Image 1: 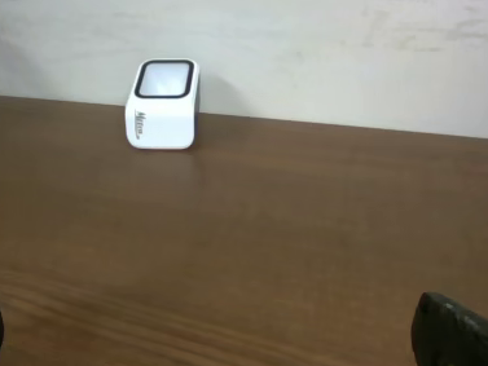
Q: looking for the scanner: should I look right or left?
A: left
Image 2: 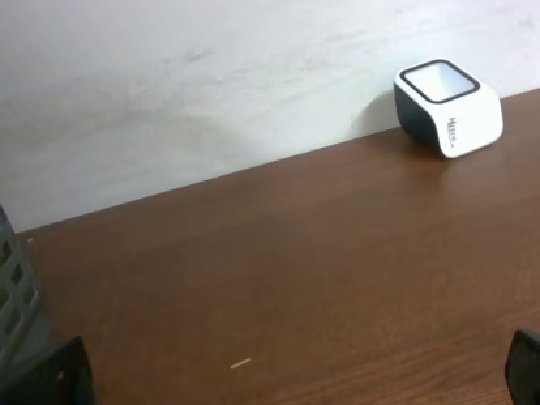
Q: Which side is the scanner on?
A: right
